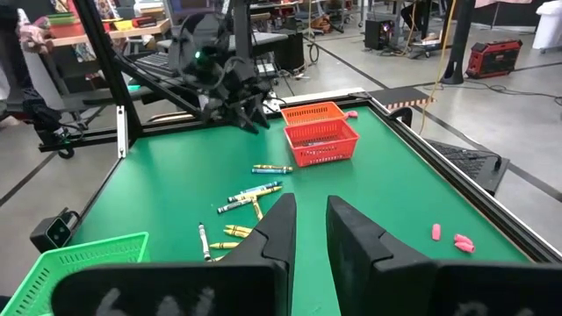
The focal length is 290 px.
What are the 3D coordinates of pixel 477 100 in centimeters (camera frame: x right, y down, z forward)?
(196.7, -54.3, 290.1)

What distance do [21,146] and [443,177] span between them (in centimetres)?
385.7

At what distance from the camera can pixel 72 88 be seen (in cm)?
316.8

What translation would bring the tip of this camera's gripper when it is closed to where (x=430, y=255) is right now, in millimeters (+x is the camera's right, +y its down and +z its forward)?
(199, 130, 300)

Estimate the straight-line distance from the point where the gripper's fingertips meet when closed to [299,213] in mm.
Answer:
415

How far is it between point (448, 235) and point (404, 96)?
8.732 ft

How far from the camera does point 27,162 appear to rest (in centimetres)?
258.4

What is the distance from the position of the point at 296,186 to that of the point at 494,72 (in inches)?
153.86

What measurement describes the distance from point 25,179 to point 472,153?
3136 millimetres

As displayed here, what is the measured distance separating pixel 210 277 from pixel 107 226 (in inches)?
23.78

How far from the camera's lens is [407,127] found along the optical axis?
0.73 meters

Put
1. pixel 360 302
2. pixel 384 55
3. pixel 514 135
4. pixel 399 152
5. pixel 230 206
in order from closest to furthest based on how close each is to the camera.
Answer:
pixel 360 302, pixel 230 206, pixel 399 152, pixel 514 135, pixel 384 55

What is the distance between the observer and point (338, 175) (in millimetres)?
601

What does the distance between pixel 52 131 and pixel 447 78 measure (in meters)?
3.75

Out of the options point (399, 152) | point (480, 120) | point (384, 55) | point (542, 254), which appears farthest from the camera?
point (384, 55)

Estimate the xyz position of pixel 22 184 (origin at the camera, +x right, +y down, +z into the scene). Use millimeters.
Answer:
(-2119, 254, 2261)

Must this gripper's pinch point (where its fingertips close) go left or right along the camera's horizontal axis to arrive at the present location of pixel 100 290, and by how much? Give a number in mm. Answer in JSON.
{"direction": "left", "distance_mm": 34}

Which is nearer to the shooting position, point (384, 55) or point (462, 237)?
point (462, 237)

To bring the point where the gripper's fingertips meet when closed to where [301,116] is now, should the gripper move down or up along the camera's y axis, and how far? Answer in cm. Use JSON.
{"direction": "up", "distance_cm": 12.6}

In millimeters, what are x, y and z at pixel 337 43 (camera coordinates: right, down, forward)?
(930, -1981, 5120)

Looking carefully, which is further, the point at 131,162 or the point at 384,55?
the point at 384,55

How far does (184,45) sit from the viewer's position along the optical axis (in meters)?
0.55

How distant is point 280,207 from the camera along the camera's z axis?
0.302ft

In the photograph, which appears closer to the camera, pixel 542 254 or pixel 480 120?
pixel 542 254

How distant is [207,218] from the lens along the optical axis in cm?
52.7

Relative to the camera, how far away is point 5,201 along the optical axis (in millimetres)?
2077

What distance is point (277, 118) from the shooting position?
0.89 metres
